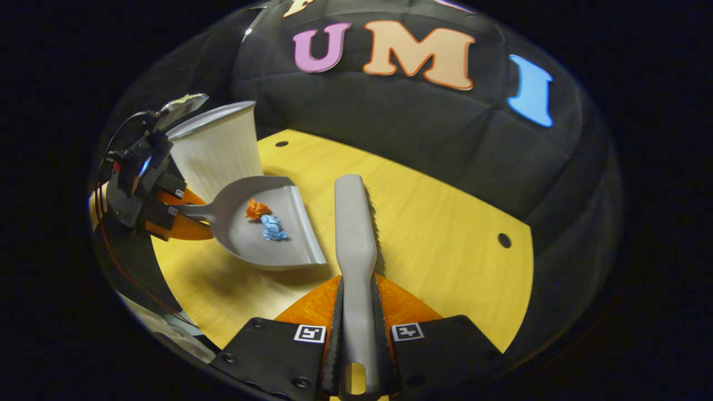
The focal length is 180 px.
Is the point at (284, 336) farther from the camera than the point at (391, 290), or is it the other way around? The point at (391, 290).
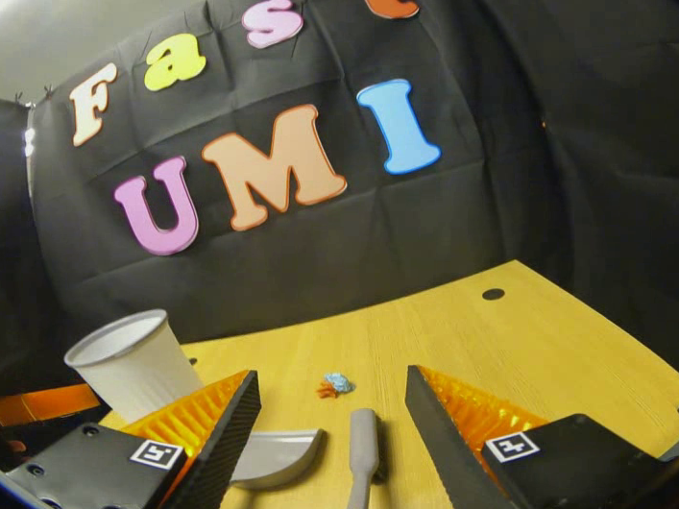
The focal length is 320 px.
Is the point at (269, 405) farther from the camera than the point at (61, 270), or is it the other way around? The point at (61, 270).
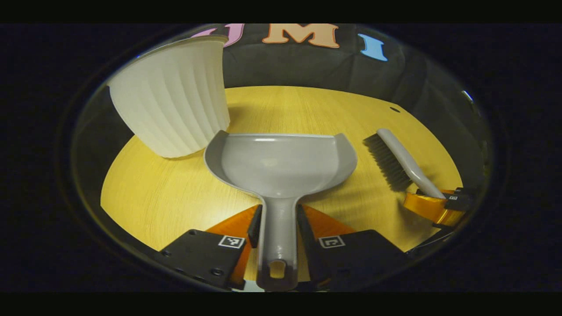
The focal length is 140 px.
Is the dustpan seen at (281, 162) farther from the camera than the point at (227, 241), or is it the other way around? The dustpan seen at (281, 162).
